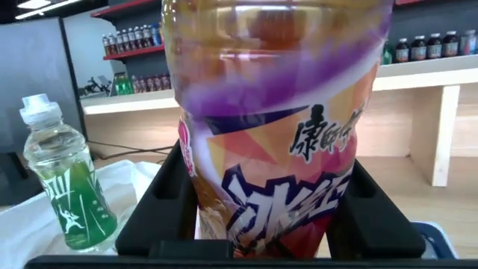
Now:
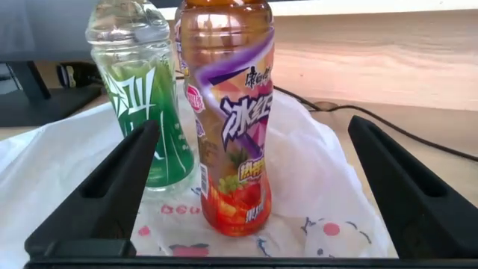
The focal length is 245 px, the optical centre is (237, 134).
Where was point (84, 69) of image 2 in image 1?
hidden
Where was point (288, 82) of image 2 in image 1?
hidden
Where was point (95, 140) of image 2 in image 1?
[43, 217]
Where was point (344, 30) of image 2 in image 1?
hidden
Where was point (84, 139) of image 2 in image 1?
[34, 217]
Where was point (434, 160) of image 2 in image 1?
hidden
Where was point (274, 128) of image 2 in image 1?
hidden
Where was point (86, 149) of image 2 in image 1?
[36, 224]
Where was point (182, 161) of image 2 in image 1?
[103, 227]
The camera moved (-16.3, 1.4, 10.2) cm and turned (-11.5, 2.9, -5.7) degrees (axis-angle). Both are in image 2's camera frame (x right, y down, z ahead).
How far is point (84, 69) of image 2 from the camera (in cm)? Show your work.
Same point in image 1: hidden, so can't triangulate
Estimated depth ≈ 60.8 cm
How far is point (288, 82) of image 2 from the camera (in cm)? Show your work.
Same point in image 1: hidden, so can't triangulate
Estimated depth ≈ 48.2 cm
